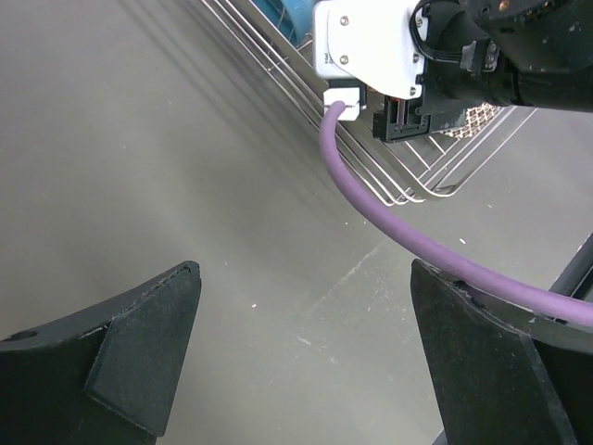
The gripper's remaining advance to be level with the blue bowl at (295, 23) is 0.278m.
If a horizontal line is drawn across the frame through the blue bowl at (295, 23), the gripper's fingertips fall below it.
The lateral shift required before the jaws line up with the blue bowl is 0.010m to the left.
